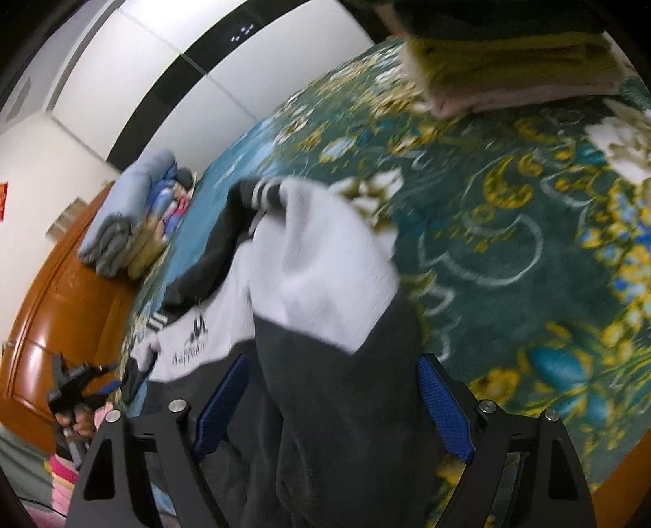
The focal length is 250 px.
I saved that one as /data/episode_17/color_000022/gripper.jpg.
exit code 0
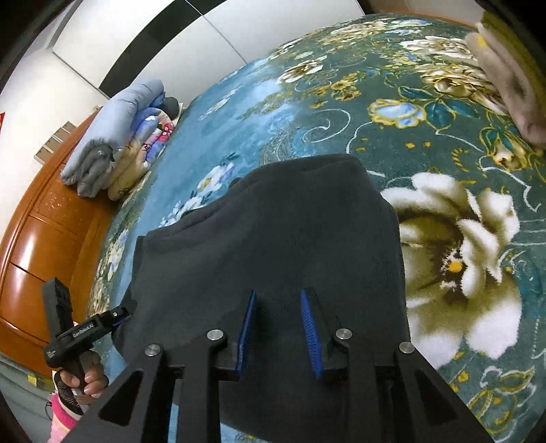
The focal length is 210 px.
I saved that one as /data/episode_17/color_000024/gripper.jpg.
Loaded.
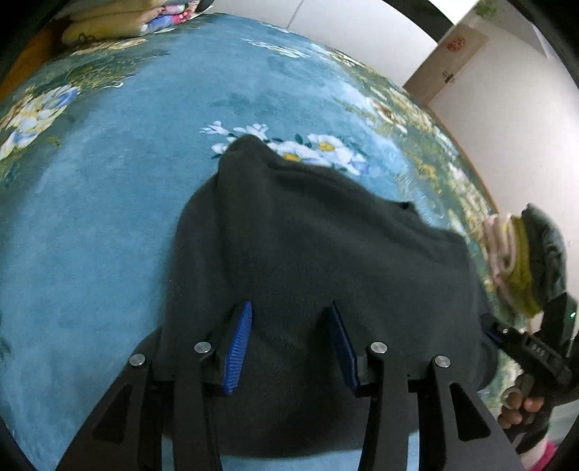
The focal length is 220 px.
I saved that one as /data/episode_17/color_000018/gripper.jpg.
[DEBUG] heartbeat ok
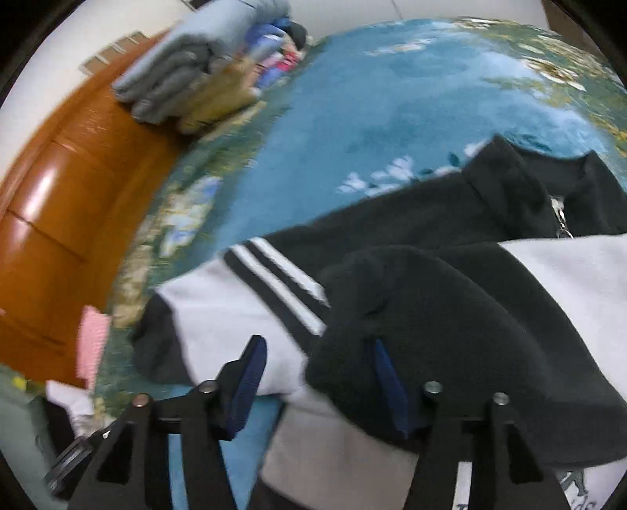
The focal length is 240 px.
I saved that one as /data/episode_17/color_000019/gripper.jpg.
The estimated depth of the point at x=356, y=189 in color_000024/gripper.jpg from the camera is 148 mm.
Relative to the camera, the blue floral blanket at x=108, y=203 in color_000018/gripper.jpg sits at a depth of 145 mm.
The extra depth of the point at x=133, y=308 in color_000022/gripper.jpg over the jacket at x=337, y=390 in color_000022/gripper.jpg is 808 mm.
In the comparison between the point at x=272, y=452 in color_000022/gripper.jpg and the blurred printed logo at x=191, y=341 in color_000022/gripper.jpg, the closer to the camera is the point at x=272, y=452 in color_000022/gripper.jpg.
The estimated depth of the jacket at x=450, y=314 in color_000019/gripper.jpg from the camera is 107 mm.
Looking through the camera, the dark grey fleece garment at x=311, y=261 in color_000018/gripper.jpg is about 134 mm away.
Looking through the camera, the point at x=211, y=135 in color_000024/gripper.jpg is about 515 mm away.
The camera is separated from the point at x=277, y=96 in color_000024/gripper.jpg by 401 mm.
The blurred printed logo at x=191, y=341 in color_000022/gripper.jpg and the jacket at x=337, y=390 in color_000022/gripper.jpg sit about 298 mm from each other.
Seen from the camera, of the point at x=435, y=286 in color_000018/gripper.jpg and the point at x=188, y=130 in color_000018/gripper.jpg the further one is the point at x=188, y=130 in color_000018/gripper.jpg.
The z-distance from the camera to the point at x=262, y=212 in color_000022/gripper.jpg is 241 mm.
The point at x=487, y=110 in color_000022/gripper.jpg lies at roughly 196 mm from the camera.
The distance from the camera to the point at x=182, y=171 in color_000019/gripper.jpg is 587 mm.
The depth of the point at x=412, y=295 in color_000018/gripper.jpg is 155 mm.
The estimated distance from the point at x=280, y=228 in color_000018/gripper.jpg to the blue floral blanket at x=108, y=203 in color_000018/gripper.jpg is 155 mm.
